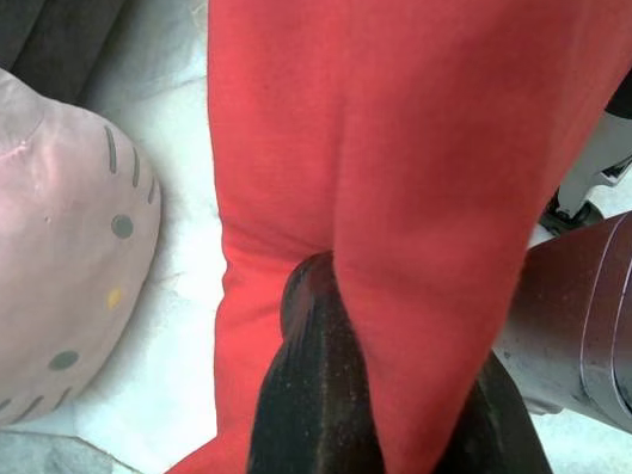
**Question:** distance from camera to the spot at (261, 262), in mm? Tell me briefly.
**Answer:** The spot at (261, 262) has a depth from the camera of 114 mm.

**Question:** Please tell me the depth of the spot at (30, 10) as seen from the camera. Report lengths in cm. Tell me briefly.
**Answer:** From the viewpoint of this photo, the spot at (30, 10) is 58.9 cm away.

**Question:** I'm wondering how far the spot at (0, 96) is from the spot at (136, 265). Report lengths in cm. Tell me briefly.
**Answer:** The spot at (0, 96) lies at a distance from the spot at (136, 265) of about 25.7 cm.

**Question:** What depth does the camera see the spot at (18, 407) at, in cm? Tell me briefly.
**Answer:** From the viewpoint of this photo, the spot at (18, 407) is 61.3 cm away.

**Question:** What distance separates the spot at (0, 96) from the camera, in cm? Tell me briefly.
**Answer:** The range from the camera to the spot at (0, 96) is 51.9 cm.

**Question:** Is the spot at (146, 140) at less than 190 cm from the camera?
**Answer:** yes

